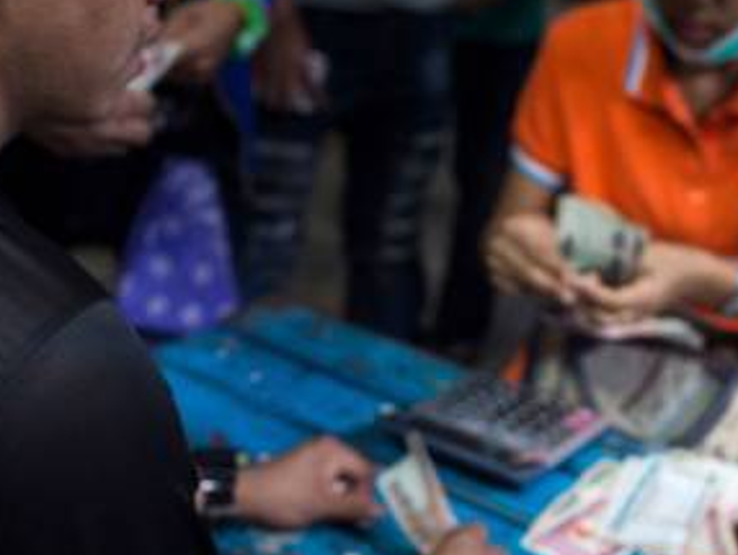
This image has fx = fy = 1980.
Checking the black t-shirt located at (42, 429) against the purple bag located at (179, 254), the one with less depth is the black t-shirt.
